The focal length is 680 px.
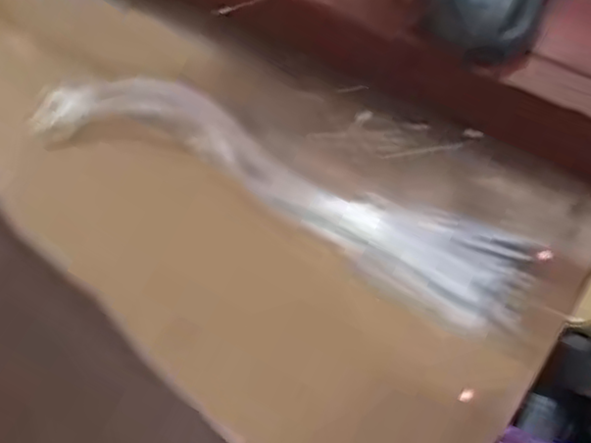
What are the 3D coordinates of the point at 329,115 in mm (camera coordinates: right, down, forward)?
(28, -87, 563)

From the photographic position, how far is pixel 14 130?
1.928 feet

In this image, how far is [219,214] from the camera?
1.664 ft

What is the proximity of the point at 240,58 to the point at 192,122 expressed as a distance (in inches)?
2.96

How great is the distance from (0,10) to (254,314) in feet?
1.448

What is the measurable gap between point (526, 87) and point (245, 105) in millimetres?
218

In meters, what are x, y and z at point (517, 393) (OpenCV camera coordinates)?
(0.135, 0.105, 0.422)

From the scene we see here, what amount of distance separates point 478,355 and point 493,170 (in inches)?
6.20

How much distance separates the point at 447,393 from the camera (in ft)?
1.397

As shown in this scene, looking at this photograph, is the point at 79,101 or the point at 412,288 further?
the point at 79,101

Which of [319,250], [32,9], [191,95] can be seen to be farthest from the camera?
[32,9]

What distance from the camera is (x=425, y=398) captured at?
425 mm

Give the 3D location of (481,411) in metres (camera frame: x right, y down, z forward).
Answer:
(0.113, 0.115, 0.418)

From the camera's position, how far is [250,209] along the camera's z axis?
50.9 cm

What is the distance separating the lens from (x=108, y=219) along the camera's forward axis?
53.6cm

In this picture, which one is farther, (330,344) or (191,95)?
(191,95)

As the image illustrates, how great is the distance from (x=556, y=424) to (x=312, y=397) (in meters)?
0.791

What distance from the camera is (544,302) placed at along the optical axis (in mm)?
454

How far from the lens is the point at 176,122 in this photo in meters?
0.561

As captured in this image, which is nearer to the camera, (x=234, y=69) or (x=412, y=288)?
(x=412, y=288)

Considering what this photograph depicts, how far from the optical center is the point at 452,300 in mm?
457

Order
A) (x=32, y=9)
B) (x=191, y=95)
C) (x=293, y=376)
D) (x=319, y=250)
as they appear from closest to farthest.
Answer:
(x=293, y=376) < (x=319, y=250) < (x=191, y=95) < (x=32, y=9)

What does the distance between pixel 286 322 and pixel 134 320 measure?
103 millimetres
